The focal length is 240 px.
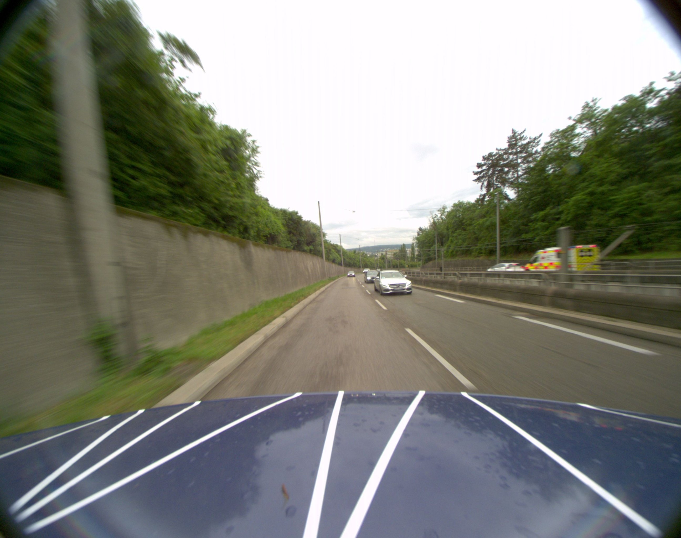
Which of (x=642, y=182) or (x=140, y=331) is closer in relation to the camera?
(x=140, y=331)

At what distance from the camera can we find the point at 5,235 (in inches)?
100.0

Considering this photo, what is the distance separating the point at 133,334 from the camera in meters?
3.83

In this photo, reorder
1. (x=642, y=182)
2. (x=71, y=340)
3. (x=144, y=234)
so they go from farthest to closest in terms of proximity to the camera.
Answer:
(x=642, y=182)
(x=144, y=234)
(x=71, y=340)

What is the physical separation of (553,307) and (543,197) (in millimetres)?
31873

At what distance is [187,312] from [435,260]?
71.4 m

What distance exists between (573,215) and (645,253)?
257 inches

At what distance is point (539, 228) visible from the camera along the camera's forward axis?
29996 millimetres

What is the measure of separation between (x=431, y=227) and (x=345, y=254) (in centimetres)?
2984

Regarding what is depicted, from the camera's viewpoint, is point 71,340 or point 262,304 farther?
point 262,304

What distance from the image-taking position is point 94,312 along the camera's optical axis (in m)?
3.26

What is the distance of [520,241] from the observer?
33451mm

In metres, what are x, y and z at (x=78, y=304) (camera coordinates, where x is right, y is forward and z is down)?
(-3.51, 3.19, 0.44)

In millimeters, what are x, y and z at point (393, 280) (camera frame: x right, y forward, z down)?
(3185, 14846, 533)

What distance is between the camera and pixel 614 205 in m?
24.6

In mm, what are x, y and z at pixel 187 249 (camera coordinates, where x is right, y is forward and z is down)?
(-3546, 5512, -508)

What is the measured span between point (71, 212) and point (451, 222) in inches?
2593

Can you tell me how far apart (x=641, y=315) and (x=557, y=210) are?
3071 centimetres

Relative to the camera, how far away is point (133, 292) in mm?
3939

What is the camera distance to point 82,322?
3.19m

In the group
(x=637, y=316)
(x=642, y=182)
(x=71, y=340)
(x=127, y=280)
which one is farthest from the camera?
(x=642, y=182)

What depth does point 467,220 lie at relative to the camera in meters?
58.9
